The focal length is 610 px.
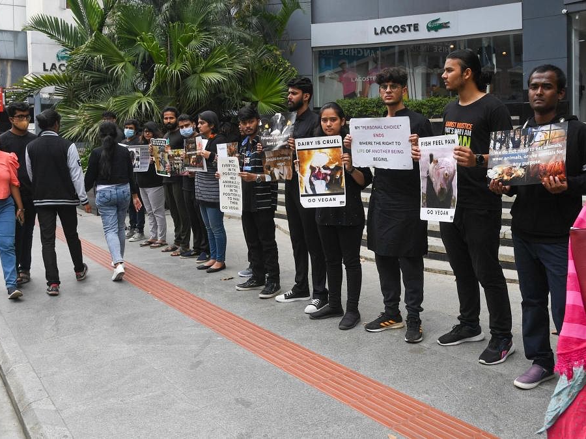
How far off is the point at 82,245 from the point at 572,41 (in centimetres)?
1240

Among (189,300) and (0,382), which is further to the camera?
(189,300)

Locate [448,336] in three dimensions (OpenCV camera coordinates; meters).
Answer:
(1.23, 0.93, 4.88)

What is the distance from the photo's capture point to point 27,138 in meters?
7.58

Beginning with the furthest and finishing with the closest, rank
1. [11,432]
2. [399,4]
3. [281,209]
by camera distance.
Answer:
1. [399,4]
2. [281,209]
3. [11,432]

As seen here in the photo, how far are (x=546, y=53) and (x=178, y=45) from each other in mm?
9118

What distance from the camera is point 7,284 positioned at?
23.0 ft

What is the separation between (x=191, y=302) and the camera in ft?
21.6

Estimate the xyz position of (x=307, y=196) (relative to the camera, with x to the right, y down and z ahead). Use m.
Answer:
(0.13, -0.20, 5.47)

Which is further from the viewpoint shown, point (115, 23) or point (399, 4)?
point (399, 4)

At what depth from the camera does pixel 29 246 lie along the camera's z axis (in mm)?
7721

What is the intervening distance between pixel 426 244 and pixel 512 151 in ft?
4.61

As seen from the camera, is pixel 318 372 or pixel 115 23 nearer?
pixel 318 372

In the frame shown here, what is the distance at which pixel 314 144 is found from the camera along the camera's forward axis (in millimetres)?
5368

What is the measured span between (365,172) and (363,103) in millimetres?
14721

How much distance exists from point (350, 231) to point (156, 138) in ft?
16.0

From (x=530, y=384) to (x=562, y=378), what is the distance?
6.27ft

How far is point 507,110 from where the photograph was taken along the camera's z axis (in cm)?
421

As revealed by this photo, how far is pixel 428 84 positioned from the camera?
19637 millimetres

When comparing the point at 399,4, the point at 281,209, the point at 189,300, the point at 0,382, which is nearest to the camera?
the point at 0,382

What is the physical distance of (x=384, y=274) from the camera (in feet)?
17.0

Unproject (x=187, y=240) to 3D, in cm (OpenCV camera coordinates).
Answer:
(-159, 32, 924)

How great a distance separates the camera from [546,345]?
4015mm
